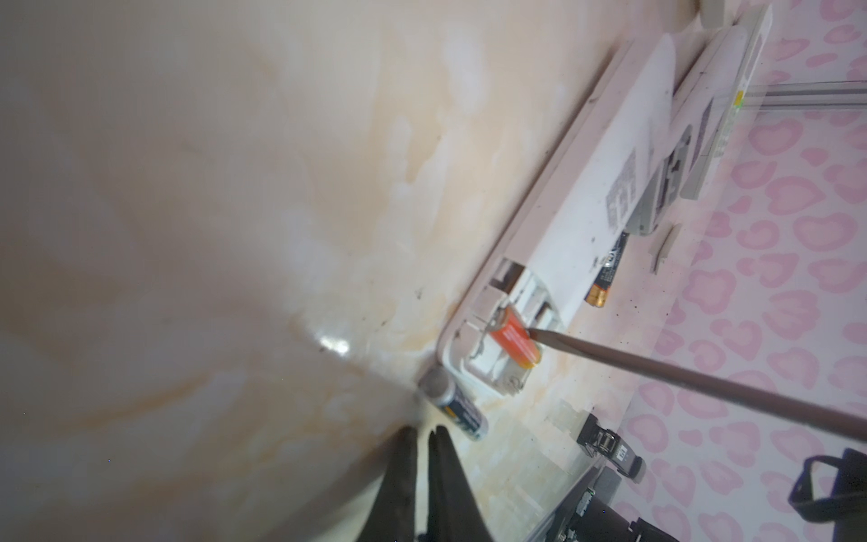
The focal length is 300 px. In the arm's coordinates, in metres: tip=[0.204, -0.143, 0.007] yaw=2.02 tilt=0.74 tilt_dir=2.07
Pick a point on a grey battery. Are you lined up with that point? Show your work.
Grey battery: pixel (438, 385)
Going straight down, the gripper lands at: (409, 436)
Offset right in the picture ≈ 0.007 m
Offset up in the picture ≈ 0.019 m
Picture right, in the arm's axes = (cos(yaw), sin(yaw)) = (cos(2.02), sin(2.02)) = (-0.434, 0.901)
Picture up, in the arm's axes = (-sin(yaw), cos(yaw)) = (-0.901, -0.434)
Move = offset right × picture right + offset up × picture up = 0.007 × (-0.434, 0.901) + 0.019 × (-0.901, -0.434) = (-0.020, -0.002) m
Target = tip + move = (0.204, -0.143) + (-0.020, -0.002) = (0.184, -0.145) m
Distance to move = √((-0.020)² + (-0.002)²) = 0.02010 m
Lined up (within 0.02 m)? 0.02010 ≥ 0.02, so no
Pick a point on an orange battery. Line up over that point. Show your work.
Orange battery: pixel (507, 332)
Going straight down, the gripper lands at: (409, 436)
Offset right in the picture ≈ 0.027 m
Offset up in the picture ≈ 0.031 m
Picture right, in the arm's axes = (cos(yaw), sin(yaw)) = (cos(2.02), sin(2.02)) = (-0.434, 0.901)
Picture up, in the arm's axes = (-sin(yaw), cos(yaw)) = (-0.901, -0.434)
Move = offset right × picture right + offset up × picture up = 0.027 × (-0.434, 0.901) + 0.031 × (-0.901, -0.434) = (-0.040, 0.011) m
Target = tip + move = (0.204, -0.143) + (-0.040, 0.011) = (0.164, -0.132) m
Distance to move = √((-0.040)² + 0.011²) = 0.041 m
Already lined up (within 0.02 m)? 0.041 ≥ 0.02, so no
